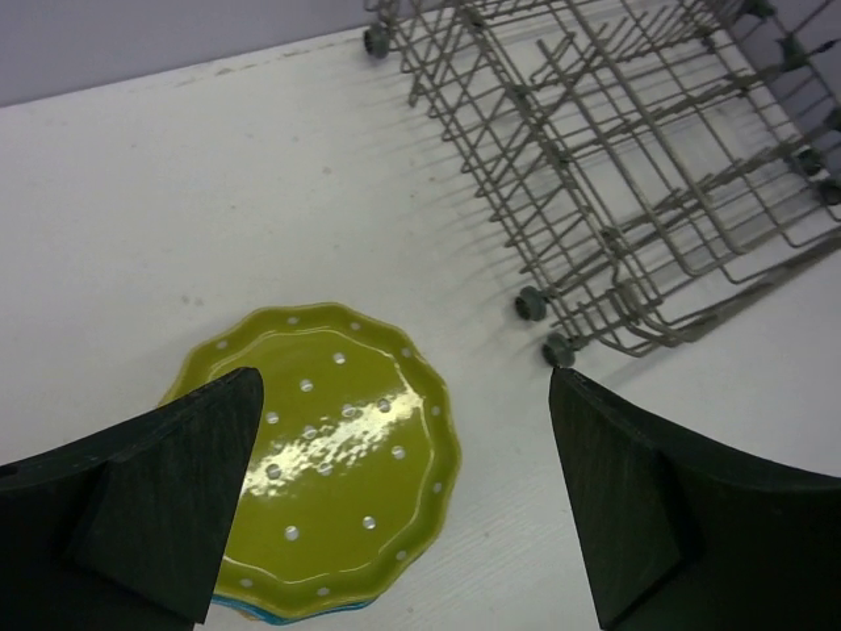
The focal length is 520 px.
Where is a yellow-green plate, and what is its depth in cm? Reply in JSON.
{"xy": [355, 466], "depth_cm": 33.5}
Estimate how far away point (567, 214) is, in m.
0.55
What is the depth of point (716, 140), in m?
0.63
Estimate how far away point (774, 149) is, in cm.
64.8
